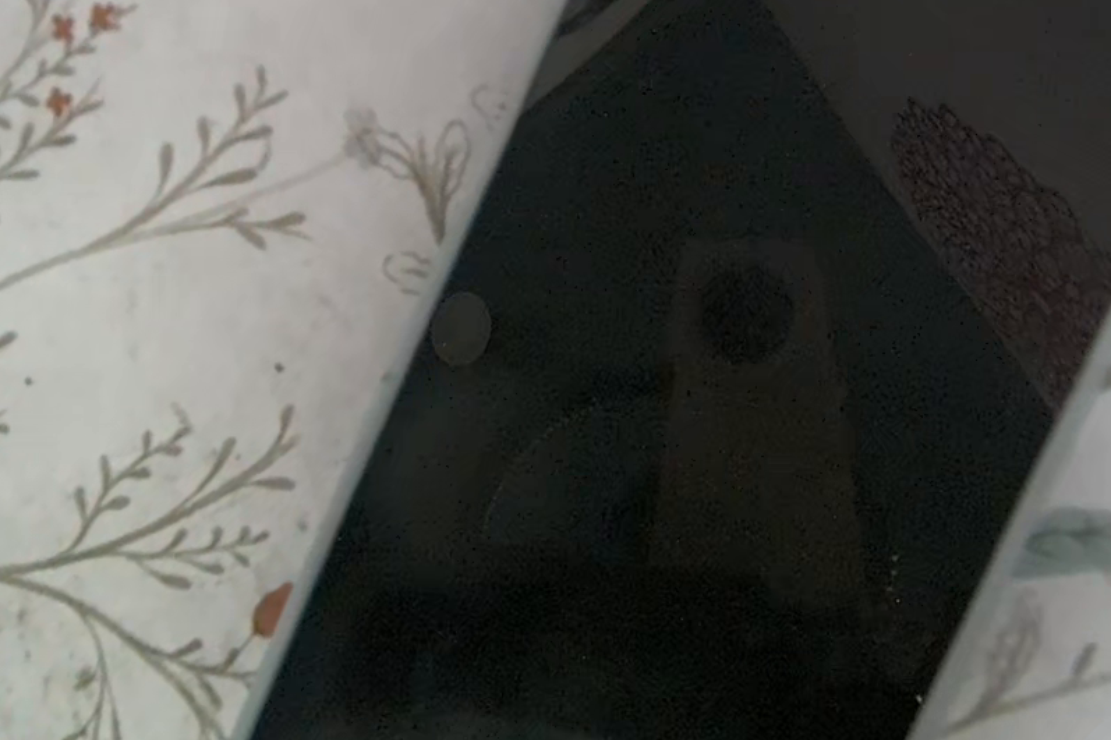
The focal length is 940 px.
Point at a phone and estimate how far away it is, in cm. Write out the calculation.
Pixel: (902, 32)
Edge pixels: (438, 306), (993, 552)
Apparent span = √((993 - 438)² + (552 - 306)²) = 607 px
Actual span ≈ 7.4 cm
Depth = focal length × actual span / apparent span = 940 × 7.4 / 607 = 11.5 cm
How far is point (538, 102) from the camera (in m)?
0.121
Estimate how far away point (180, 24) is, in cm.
13.7
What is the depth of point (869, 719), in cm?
11.3
